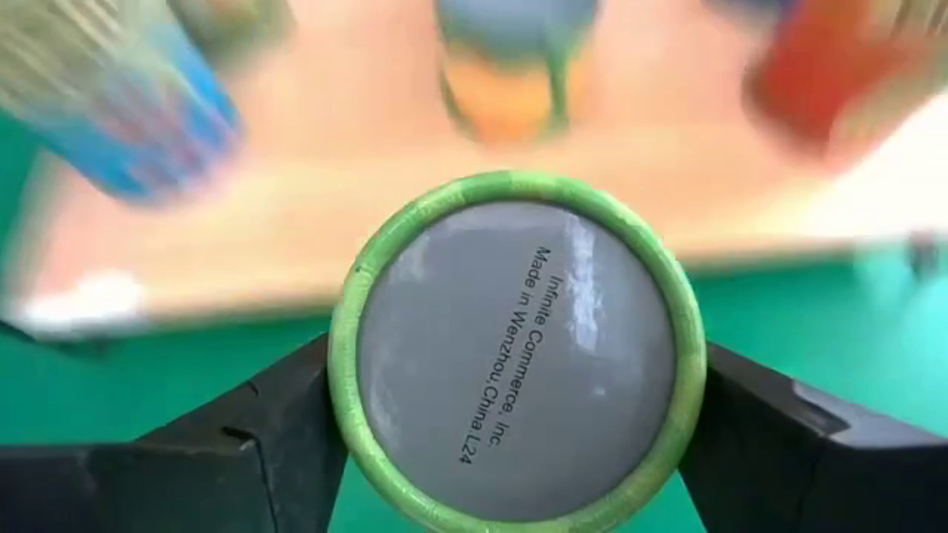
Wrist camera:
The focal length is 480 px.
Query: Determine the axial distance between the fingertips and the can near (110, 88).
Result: Around 66 millimetres to go.
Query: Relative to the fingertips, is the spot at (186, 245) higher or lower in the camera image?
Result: In the camera image, the spot at (186, 245) appears higher than the fingertips.
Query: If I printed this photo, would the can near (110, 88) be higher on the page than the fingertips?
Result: Yes.
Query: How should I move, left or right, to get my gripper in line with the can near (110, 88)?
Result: That's left.
